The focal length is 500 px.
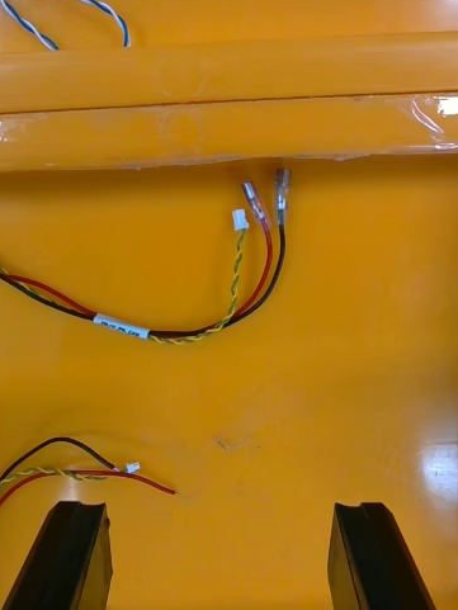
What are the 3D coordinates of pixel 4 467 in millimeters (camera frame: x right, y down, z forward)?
(-107, 77, 240)

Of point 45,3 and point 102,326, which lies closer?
point 45,3

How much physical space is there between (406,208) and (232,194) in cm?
7.3

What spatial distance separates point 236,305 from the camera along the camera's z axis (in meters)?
0.218

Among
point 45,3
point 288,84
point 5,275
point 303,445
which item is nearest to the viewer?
point 288,84

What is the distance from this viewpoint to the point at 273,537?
25.8 cm

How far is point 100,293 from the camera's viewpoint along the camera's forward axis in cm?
21.4

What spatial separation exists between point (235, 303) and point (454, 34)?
125 millimetres

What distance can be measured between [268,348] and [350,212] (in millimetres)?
69

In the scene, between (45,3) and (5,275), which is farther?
(5,275)

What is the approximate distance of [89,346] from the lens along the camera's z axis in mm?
222

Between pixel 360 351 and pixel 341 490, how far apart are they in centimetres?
7.3

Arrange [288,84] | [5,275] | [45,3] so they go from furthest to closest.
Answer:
[5,275] → [45,3] → [288,84]

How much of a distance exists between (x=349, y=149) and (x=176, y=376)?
13.1 cm

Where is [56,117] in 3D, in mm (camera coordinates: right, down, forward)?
(-47, -51, 133)

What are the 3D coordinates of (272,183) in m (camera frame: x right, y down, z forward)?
(0.017, -0.049, 0.201)

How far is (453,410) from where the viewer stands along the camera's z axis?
23.9 centimetres

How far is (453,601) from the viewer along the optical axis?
275mm

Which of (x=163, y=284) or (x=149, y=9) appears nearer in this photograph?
(x=149, y=9)

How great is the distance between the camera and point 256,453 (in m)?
0.242

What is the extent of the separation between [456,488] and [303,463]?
3.08 inches

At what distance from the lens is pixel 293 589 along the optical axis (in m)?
0.269

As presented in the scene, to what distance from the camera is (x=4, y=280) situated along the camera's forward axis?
211mm
